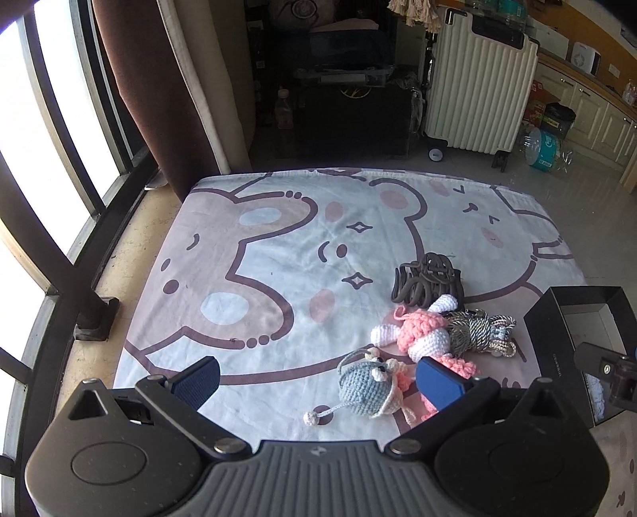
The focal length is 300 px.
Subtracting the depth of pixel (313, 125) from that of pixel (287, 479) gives -69 cm.
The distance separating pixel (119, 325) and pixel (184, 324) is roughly 17 cm.
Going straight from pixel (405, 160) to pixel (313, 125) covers 32 cm.
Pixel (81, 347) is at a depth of 37 cm.
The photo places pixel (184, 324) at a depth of 34 cm.
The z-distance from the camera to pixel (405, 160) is 86 cm.
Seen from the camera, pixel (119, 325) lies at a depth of 40 cm.
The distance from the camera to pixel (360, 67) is 69 cm.
